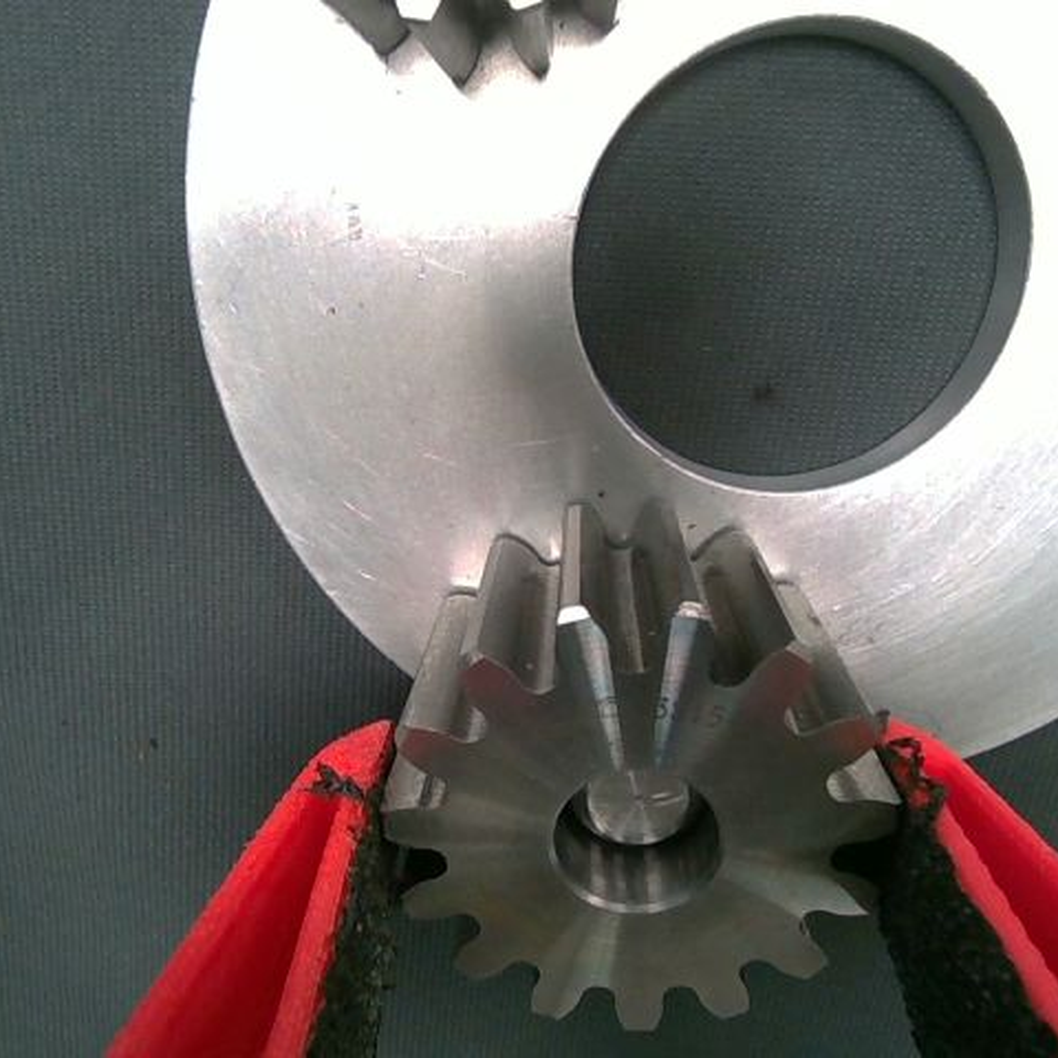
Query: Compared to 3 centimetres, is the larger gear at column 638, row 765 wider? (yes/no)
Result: yes
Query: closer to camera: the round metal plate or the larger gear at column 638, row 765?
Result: larger gear
